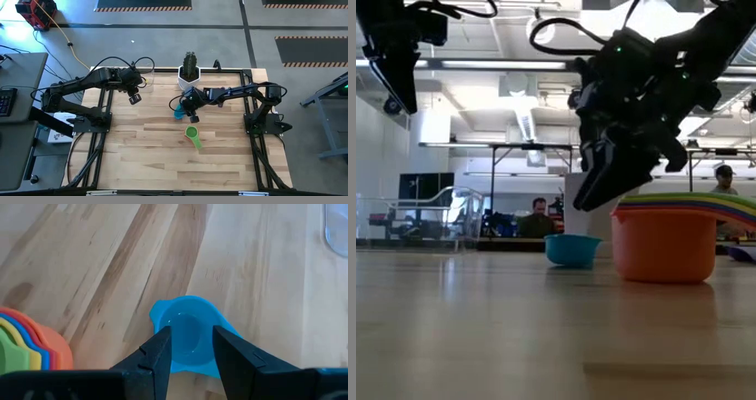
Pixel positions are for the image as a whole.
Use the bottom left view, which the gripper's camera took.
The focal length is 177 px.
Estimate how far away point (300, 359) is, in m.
0.181
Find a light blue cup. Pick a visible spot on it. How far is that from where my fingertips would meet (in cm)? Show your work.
Where the fingertips would meet: at (194, 332), depth ≈ 10.9 cm
Light blue cup: at (187, 320), depth ≈ 17.1 cm
Forward = object depth - fingertip depth = 17.1 - 10.9 = 6.2 cm
Right of the fingertips ≈ 0.0 cm
Down from the fingertips ≈ -0.1 cm
Distance = √(forward² + right² + down²) = √(6.2² + 0.0² + (-0.1)²) = 6.2 cm
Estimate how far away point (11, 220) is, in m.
0.194
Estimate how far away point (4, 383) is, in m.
0.034
